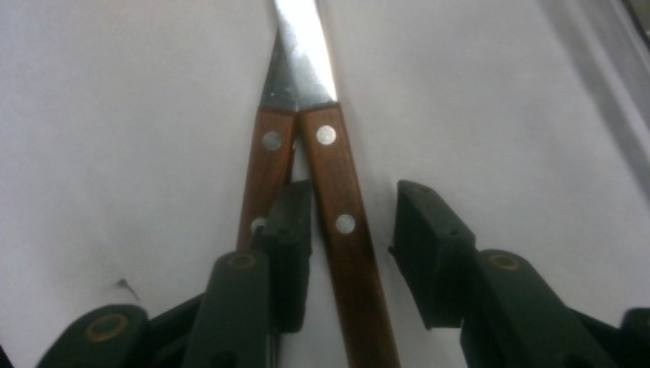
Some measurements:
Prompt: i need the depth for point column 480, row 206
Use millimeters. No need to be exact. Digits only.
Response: 116

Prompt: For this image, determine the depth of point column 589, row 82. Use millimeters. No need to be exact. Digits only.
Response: 116

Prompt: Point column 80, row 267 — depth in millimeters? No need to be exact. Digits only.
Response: 112

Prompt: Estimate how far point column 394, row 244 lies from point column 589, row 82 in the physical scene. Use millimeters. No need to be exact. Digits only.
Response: 89

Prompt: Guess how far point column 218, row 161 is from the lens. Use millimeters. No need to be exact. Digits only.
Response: 113

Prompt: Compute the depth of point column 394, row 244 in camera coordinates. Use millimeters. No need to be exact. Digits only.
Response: 108

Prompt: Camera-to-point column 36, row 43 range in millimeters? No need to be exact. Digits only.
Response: 110

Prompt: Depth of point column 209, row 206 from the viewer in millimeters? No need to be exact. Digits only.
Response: 113

